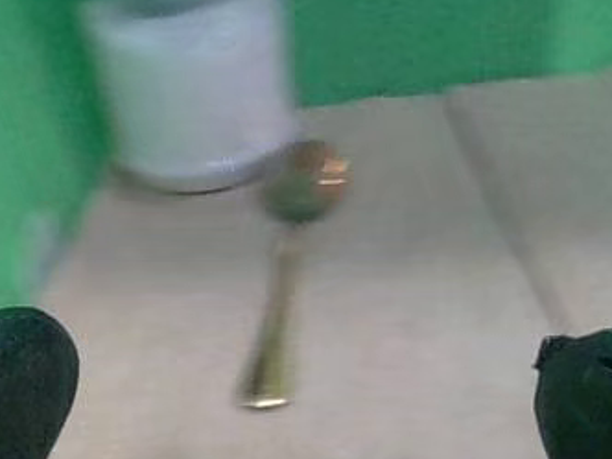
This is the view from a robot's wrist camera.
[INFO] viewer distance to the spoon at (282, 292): 37.2 cm.
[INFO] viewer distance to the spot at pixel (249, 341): 34.4 cm.
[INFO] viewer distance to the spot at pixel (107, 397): 32.3 cm.
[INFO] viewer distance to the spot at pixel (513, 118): 48.4 cm.
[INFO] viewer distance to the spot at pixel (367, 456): 28.8 cm.
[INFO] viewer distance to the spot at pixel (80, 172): 42.7 cm.
